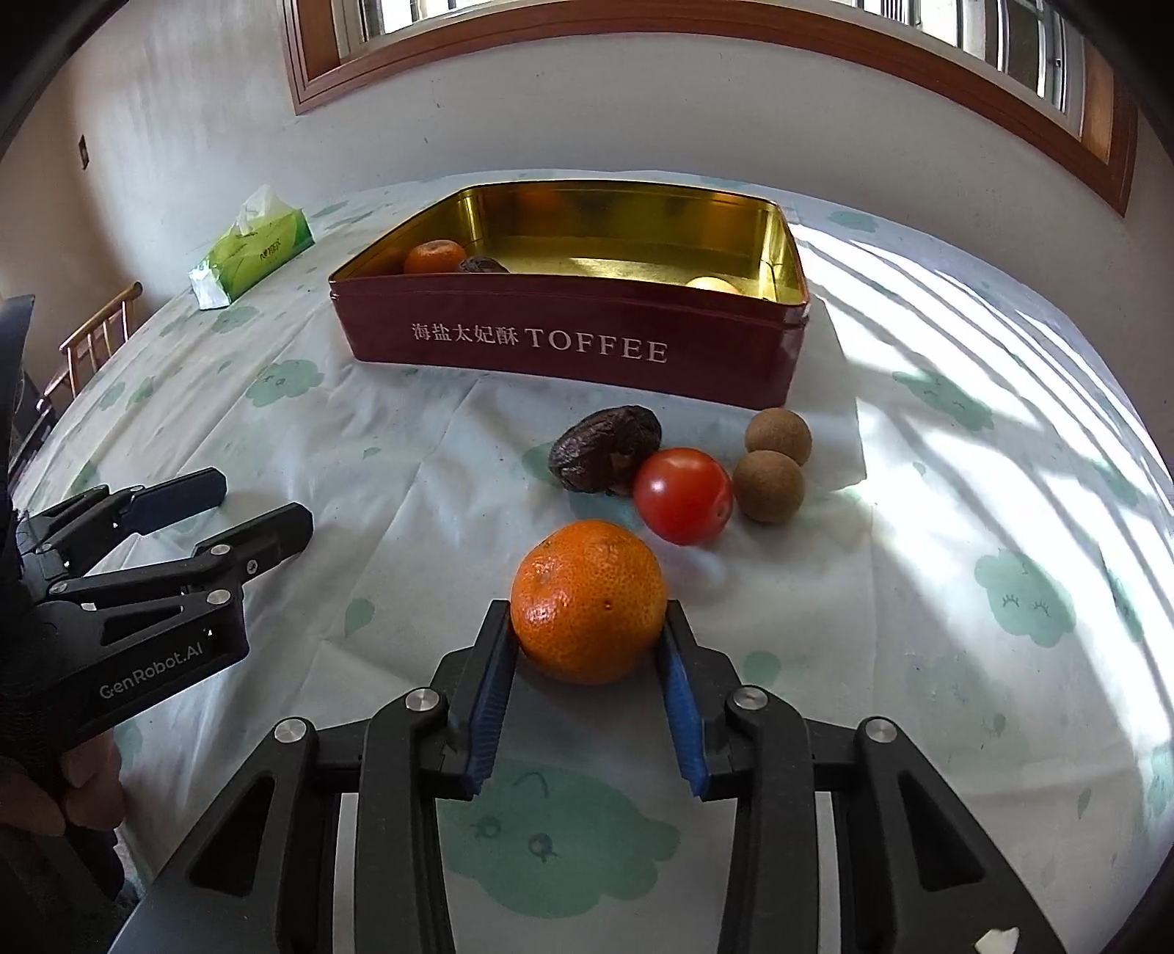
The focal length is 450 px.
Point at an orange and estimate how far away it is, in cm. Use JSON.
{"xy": [588, 597], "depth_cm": 9.7}
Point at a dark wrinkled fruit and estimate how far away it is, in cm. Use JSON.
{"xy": [601, 455], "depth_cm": 13.4}
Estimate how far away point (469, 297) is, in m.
0.177
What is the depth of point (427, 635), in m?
0.129
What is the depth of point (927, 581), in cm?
12.7
